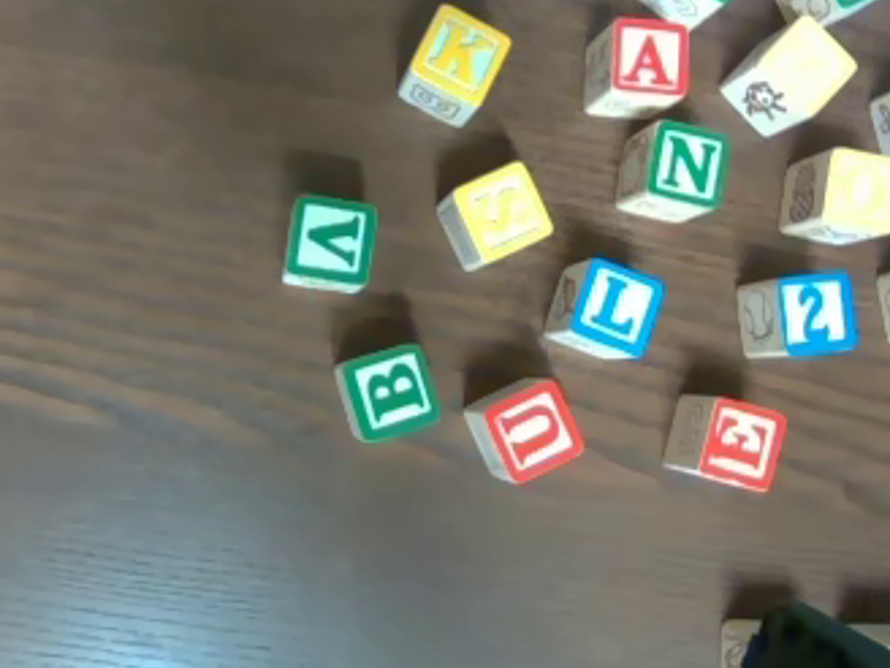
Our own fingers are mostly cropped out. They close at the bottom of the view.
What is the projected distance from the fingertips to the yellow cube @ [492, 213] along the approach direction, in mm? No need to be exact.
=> around 244 mm
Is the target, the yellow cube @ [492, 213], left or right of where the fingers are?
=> right
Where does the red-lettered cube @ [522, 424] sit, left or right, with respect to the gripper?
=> right
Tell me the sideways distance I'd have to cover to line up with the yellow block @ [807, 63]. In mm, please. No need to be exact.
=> right by 191 mm
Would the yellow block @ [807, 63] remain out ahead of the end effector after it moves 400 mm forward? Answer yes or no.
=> no
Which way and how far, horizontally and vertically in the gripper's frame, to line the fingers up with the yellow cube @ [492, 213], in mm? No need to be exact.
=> right by 65 mm, down by 29 mm
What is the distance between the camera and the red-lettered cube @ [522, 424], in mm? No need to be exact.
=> around 324 mm
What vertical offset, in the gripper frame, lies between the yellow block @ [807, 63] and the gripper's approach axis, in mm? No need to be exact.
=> up by 19 mm
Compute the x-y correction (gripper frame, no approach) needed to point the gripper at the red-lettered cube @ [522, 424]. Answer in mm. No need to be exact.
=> right by 76 mm, down by 98 mm
